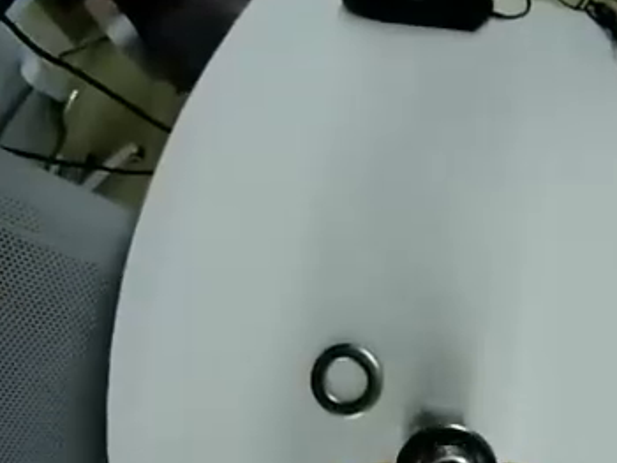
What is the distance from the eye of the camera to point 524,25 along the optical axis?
8.93 inches

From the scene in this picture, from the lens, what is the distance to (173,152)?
0.848 feet

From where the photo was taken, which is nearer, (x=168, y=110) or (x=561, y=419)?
(x=561, y=419)

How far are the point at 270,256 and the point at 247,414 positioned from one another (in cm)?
8.6

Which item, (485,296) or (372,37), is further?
(372,37)

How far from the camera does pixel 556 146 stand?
18.6 cm

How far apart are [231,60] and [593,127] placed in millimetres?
268

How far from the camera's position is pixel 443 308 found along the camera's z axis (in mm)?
173

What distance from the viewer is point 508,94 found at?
20.7 cm

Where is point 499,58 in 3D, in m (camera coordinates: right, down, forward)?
(0.120, -0.128, 0.219)

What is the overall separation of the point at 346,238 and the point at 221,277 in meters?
0.076

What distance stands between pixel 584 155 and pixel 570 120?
0.028 meters

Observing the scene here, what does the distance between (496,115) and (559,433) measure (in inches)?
7.49

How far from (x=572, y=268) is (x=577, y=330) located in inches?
1.35

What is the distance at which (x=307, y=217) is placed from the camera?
210 millimetres

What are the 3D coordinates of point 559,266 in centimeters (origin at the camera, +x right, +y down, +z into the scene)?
(13.0, 1.5, 16.3)

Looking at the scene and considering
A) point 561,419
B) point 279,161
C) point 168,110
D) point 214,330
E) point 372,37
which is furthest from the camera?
point 168,110

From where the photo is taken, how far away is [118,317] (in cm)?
22.9

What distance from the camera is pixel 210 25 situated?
630mm

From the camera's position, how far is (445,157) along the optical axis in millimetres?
201

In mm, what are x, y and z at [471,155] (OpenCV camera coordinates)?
(90, -46, 197)

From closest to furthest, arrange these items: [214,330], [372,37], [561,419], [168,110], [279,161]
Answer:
[561,419] < [214,330] < [279,161] < [372,37] < [168,110]

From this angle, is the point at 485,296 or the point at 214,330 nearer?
the point at 485,296
